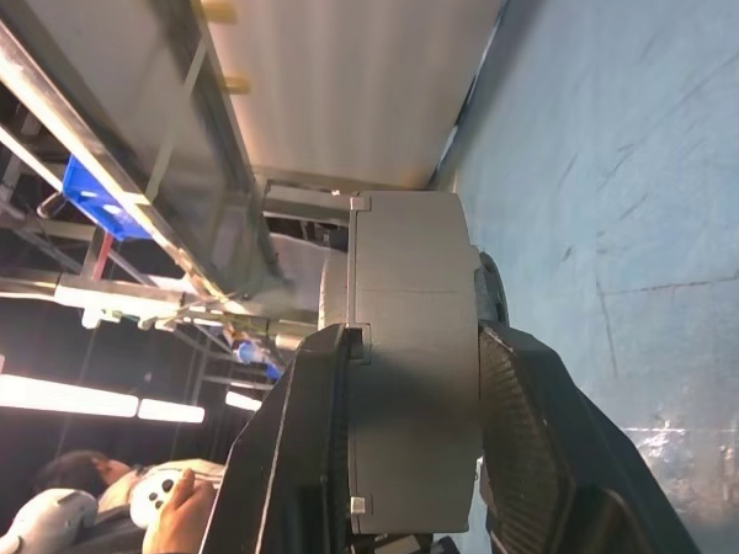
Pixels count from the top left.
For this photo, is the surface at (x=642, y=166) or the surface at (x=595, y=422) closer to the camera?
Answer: the surface at (x=595, y=422)
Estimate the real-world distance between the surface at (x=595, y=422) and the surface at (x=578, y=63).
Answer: about 361 millimetres
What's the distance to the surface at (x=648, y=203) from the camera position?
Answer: about 243 millimetres
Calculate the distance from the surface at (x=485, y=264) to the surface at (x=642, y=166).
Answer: about 194 millimetres
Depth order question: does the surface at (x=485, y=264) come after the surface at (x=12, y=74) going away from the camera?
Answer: nope
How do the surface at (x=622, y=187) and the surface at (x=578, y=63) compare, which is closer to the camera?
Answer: the surface at (x=622, y=187)
